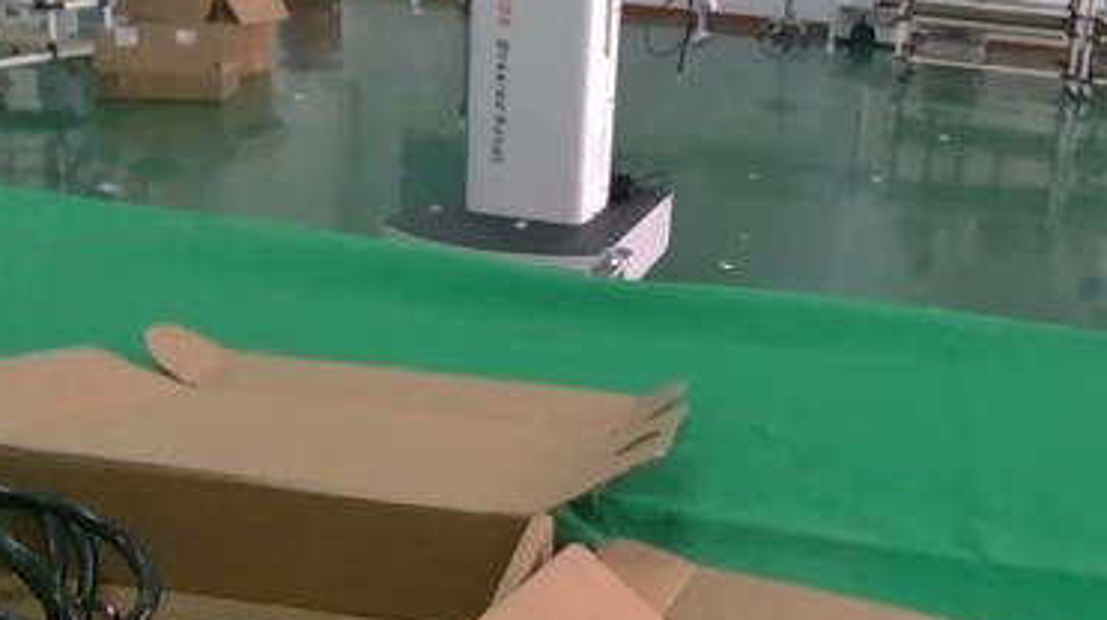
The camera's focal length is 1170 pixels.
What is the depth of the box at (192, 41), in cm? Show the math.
Real size ≈ 70.9 cm
Edges: (96, 41), (273, 41)
Apparent size = 273 − 96 = 177 px
Depth = focal length × real size ÷ apparent size = 1170 × 70.9 ÷ 177 = 468.7 cm
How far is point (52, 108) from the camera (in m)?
4.46
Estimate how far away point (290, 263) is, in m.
0.83
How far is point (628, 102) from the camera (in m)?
5.11
